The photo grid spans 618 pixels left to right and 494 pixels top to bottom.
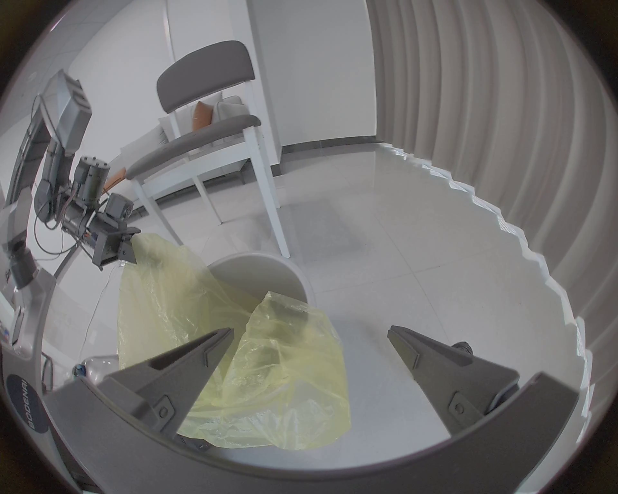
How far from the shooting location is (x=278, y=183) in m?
1.130

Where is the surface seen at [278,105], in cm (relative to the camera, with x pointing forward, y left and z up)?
(142.4, 32.3, 149.9)

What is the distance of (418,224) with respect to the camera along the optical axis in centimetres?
63.5

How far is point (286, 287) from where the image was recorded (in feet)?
0.935

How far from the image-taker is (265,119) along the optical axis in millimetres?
957

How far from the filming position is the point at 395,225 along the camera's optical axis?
0.647 meters

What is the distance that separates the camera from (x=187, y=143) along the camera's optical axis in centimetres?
27.8

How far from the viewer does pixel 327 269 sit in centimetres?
54.0

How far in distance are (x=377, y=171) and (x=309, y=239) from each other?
32.74 inches

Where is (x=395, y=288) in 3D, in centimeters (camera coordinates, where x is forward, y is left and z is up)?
(44.9, -25.1, -11.9)

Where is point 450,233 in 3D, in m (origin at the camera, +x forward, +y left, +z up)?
(0.567, -0.589, 0.059)

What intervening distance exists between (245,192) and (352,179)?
73.9 cm

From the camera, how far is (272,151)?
1.124 meters

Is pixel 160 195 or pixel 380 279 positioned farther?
pixel 160 195

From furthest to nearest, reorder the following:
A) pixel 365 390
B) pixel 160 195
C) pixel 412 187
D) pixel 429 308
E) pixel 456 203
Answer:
pixel 160 195 → pixel 412 187 → pixel 456 203 → pixel 429 308 → pixel 365 390

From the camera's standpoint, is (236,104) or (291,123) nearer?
(236,104)

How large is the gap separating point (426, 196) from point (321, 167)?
2.695ft

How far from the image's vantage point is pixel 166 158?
0.917 feet

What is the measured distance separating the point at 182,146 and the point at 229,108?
37.76 inches

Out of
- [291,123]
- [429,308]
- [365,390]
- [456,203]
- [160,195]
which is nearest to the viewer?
[365,390]

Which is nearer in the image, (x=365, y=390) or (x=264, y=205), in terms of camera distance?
(x=365, y=390)

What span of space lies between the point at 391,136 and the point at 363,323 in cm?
192.0

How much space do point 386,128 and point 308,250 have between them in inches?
71.80
